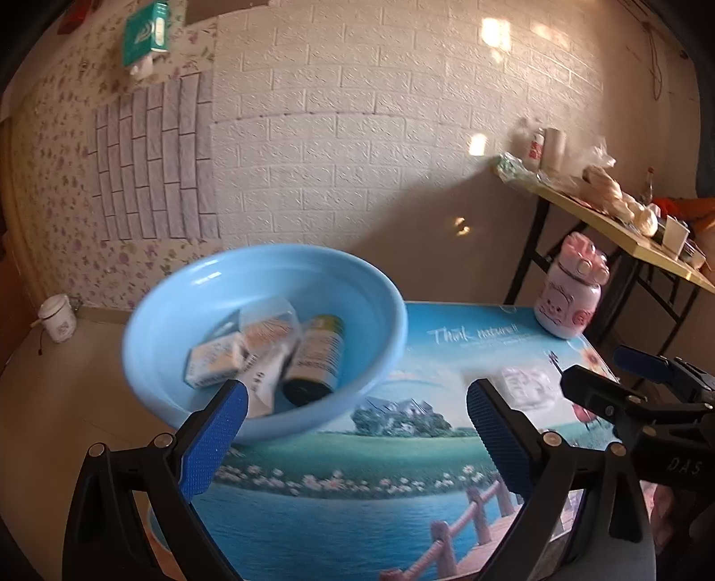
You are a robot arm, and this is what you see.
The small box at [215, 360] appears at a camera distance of 9.5 in.
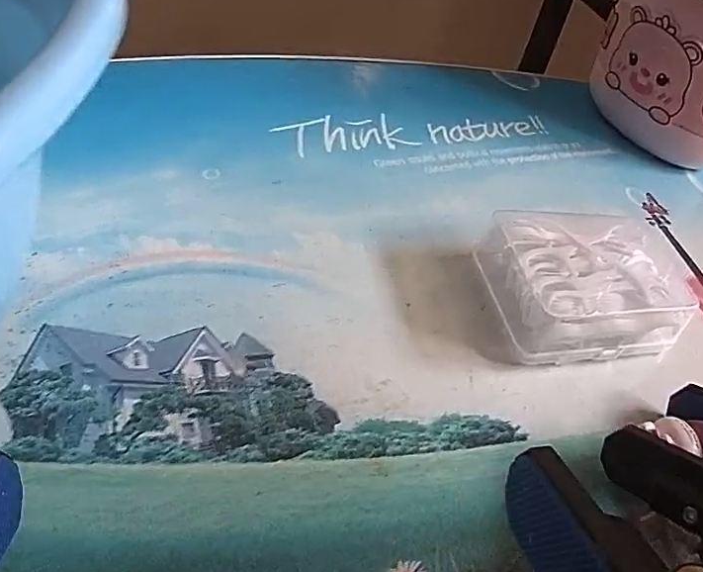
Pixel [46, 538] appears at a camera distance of 5.0 in.
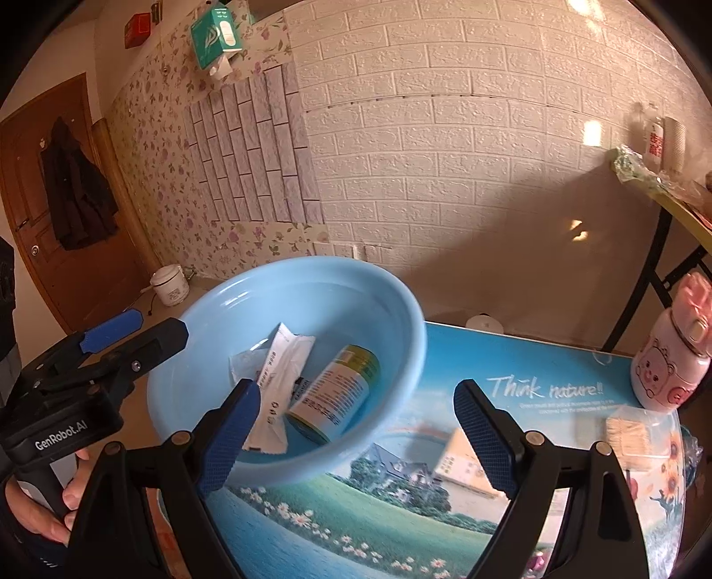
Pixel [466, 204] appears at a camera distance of 26.8 in.
